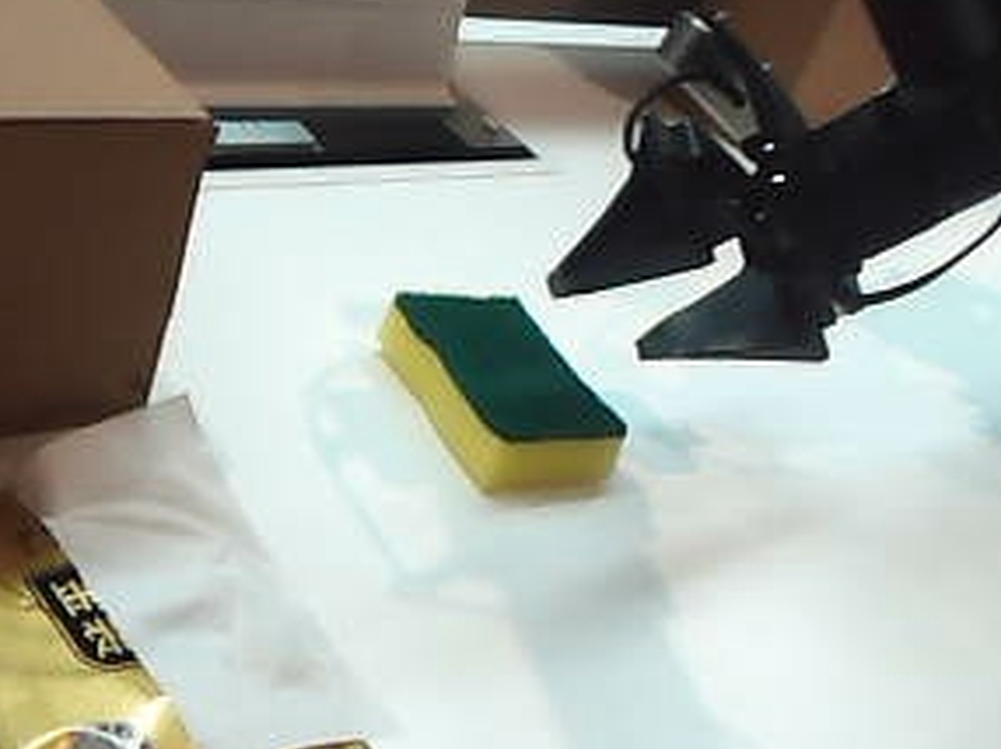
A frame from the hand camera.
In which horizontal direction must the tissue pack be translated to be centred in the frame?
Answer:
Right
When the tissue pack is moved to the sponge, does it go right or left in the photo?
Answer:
Right
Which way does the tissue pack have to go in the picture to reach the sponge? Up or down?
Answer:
Up
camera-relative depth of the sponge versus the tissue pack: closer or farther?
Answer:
Farther
